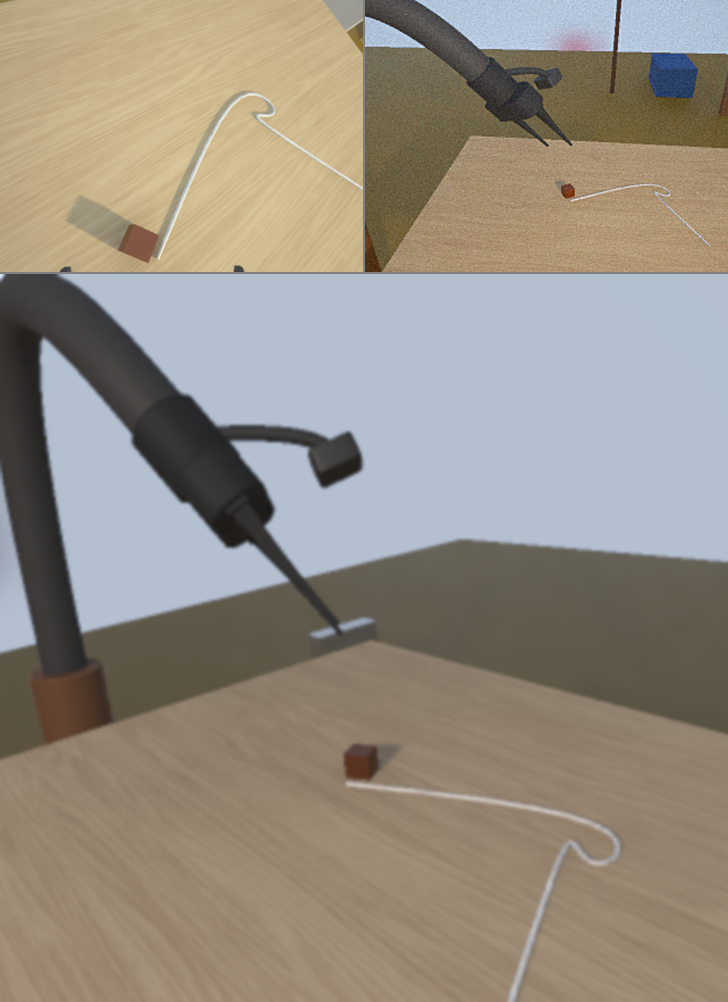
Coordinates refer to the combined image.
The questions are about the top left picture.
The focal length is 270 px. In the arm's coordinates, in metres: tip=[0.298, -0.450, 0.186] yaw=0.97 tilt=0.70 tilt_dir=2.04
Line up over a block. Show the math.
Block: pixel (139, 243)
Where the gripper would land if lowered vertically: (109, 250)
Offset right in the picture ≈ 0.018 m
Offset up in the picture ≈ 0.007 m
Picture right, in the arm's axes = (cos(yaw), sin(yaw)) = (cos(0.97), sin(0.97)) = (0.565, 0.825)
Picture up, in the arm's axes = (-sin(yaw), cos(yaw)) = (-0.825, 0.565)
Move = offset right × picture right + offset up × picture up = 0.018 × (0.565, 0.825) + 0.007 × (-0.825, 0.565) = (0.004, 0.019) m
New position = tip + move = (0.298, -0.450) + (0.004, 0.019) = (0.302, -0.431) m
Length of the move = √(0.004² + 0.019²) = 0.019 m
Lined up already (within 0.02 m)? 0.019 < 0.02, so yes
